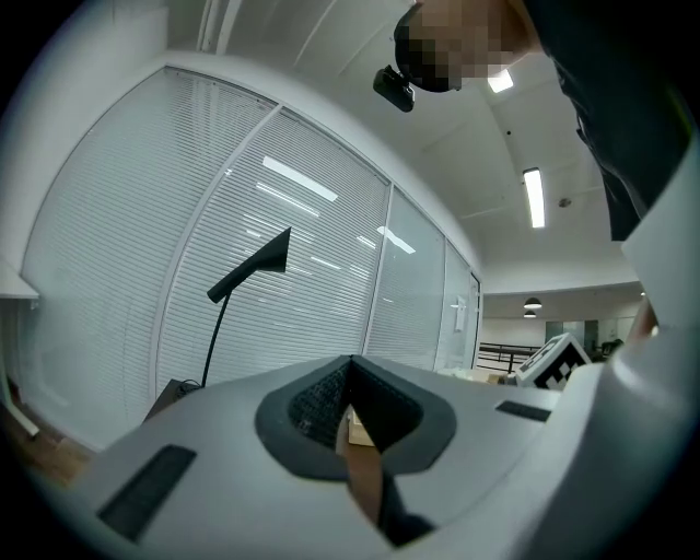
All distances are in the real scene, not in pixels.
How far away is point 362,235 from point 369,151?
2.605ft

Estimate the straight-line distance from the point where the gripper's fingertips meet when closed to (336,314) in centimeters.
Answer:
80.9

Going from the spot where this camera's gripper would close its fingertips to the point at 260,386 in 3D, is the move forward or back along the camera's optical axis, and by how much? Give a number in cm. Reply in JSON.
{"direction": "back", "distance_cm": 4.5}

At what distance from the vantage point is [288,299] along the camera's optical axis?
29.55 inches

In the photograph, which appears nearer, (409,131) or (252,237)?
(252,237)

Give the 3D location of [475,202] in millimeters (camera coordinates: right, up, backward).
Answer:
(2174, 1306, -2334)

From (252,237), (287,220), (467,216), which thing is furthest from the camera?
(467,216)

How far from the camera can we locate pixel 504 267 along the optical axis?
273.5 cm

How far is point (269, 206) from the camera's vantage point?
2.359 ft

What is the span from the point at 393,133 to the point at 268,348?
226.0cm

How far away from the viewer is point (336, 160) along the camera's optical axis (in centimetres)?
97.3

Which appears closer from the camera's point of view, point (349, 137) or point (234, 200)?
point (234, 200)

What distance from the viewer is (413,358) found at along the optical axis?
51.10 inches

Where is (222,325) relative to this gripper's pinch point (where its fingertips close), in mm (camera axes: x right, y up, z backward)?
(-536, -145, -458)

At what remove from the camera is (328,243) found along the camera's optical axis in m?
0.903

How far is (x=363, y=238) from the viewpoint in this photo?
1.062 m

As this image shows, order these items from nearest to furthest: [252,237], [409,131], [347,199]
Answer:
[252,237] → [347,199] → [409,131]

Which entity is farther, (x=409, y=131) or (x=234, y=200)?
(x=409, y=131)

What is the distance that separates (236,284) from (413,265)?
4.250ft

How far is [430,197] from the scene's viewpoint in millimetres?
1759

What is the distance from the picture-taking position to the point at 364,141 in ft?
3.823

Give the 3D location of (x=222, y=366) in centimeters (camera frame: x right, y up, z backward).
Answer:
(-53.9, -37.8, -54.3)

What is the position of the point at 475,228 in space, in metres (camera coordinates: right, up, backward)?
(2.594, 1.034, -2.886)

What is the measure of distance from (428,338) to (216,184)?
1897 millimetres

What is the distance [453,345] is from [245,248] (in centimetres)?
236.4

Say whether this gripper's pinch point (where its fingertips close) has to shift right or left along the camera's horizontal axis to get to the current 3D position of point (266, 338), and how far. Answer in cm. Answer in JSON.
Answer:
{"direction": "left", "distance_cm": 38.7}

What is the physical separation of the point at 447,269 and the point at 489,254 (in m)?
2.301
